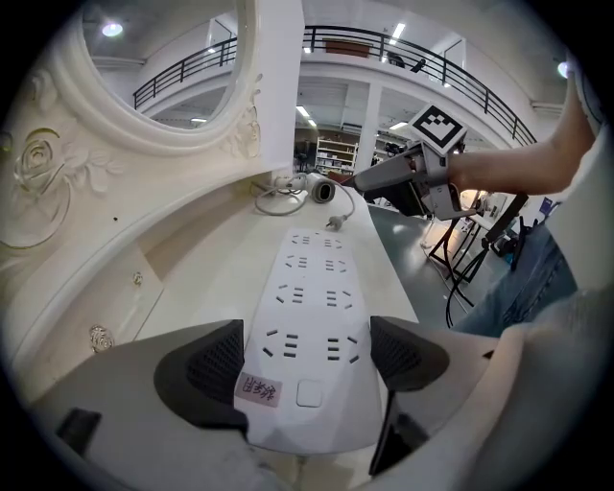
Would you say the spot at pixel (235, 282) or the spot at pixel (334, 222) is farther from the camera? Reply in plain English. Answer: My answer is the spot at pixel (334, 222).
how far away is the spot at pixel (325, 308) from the camera in this shot
Reply in plain English. Answer: 10.5 cm, roughly.
Depth-wise, how much farther is the spot at pixel (259, 264) than the spot at pixel (218, 315)? Reply in plain English. Answer: Roughly 6.5 cm.
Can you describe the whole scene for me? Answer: A gripper holds a white power strip over a pale vanity table with carved floral decoration and a mirror. A second gripper with a patterned marker is at the right, near a person's arm and jeans. Behind them is a large indoor space with an upper level lined by a dark railing.
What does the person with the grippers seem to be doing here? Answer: They seem to be handling a white power strip on a tabletop with hand-held grippers.
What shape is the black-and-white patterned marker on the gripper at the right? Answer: The marker is on a square panel, which looks tilted like a diamond from here.
How far into the scene is the spot at pixel (384, 214), counting from the camera? Reply in plain English. Answer: Roughly 289.2 cm.
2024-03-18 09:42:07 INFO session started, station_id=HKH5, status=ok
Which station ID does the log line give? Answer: The log line gives the station ID as HKH5.
